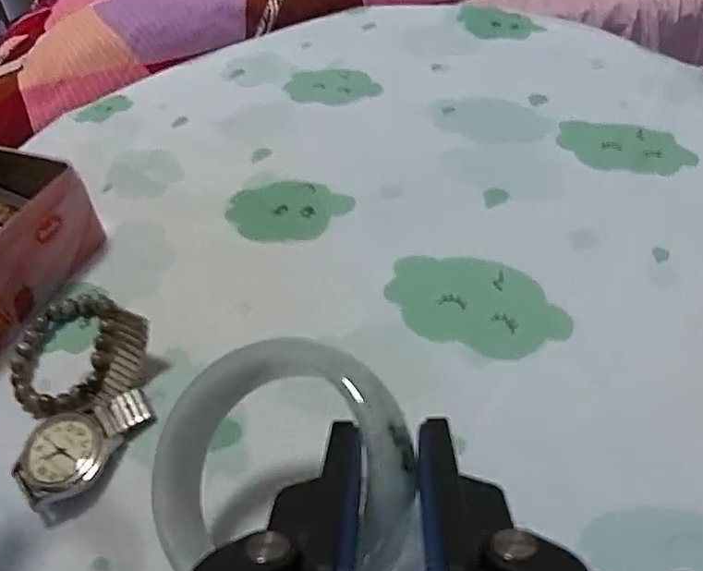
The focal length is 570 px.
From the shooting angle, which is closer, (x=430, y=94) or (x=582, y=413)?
(x=582, y=413)

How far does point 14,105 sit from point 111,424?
2.602 ft

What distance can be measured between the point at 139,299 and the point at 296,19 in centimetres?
70.0

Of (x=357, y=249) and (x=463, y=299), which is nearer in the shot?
(x=463, y=299)

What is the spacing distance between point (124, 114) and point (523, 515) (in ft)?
1.223

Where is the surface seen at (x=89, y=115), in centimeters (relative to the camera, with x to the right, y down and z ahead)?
(-20.6, -13.3, 39.5)

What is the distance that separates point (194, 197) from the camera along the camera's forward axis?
0.292m

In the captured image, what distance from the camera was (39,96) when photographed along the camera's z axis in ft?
2.468

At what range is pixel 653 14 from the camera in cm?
83.2

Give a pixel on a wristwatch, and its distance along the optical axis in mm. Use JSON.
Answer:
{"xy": [63, 459], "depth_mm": 177}

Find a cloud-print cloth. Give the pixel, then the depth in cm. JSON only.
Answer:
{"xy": [492, 182], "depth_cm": 24.7}

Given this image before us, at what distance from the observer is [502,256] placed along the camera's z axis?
0.216 meters

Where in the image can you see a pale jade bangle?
[215,394]

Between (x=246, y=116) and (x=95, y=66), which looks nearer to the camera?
(x=246, y=116)

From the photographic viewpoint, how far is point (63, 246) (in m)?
0.261

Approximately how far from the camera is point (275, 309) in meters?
0.221

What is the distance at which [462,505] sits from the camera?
0.089 m

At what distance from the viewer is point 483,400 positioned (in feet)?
0.569

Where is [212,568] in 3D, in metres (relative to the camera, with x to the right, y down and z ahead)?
(-0.021, 0.041, 0.073)

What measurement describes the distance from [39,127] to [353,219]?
2.412ft
